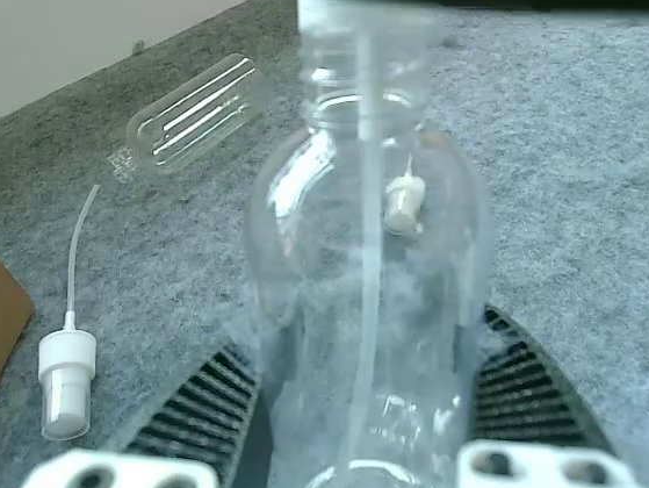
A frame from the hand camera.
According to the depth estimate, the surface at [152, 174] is 13.3 inches from the camera.
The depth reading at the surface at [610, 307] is 8.6 inches.
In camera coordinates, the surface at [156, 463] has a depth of 3.1 inches.
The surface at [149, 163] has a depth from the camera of 13.7 inches.
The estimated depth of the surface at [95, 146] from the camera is 14.7 inches.
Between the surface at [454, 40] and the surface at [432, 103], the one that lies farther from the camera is the surface at [454, 40].
